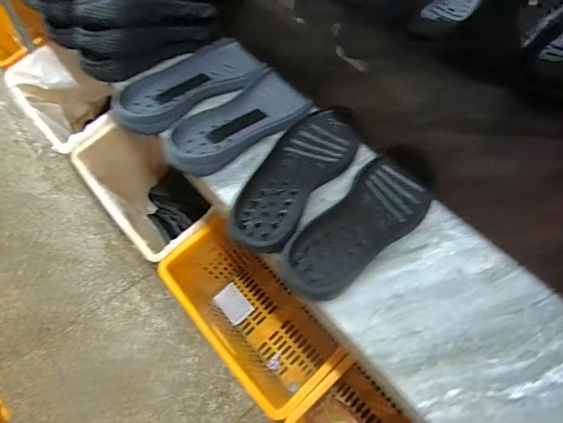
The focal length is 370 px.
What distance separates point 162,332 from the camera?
4.400 ft

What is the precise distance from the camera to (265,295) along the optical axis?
4.227 ft

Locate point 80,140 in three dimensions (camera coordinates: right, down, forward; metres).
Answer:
(-0.622, -0.221, 1.157)

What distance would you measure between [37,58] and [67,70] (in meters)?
0.101

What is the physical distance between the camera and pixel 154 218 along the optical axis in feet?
4.409

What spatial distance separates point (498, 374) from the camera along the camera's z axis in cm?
41.4

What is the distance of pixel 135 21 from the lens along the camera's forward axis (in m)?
0.614

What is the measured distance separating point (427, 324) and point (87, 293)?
1354 millimetres

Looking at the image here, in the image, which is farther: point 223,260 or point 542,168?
point 223,260

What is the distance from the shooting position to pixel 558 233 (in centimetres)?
58.1

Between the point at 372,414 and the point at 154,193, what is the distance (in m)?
1.063

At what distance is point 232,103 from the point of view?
2.008 ft

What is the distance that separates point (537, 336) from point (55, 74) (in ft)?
5.220

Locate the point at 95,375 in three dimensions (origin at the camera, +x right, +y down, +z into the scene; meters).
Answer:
(-0.630, 0.554, 1.267)

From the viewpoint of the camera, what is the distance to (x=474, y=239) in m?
0.505

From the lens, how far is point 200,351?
51.65 inches

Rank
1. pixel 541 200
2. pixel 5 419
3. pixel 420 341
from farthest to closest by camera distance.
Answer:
pixel 5 419, pixel 541 200, pixel 420 341

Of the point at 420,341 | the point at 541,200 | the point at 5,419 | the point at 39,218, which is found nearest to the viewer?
the point at 420,341

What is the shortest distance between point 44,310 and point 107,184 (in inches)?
21.77

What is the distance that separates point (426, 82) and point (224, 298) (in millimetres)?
929

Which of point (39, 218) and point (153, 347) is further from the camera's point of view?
point (39, 218)

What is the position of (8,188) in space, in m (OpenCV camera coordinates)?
(-1.217, -0.102, 1.670)

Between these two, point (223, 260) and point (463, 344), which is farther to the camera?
point (223, 260)
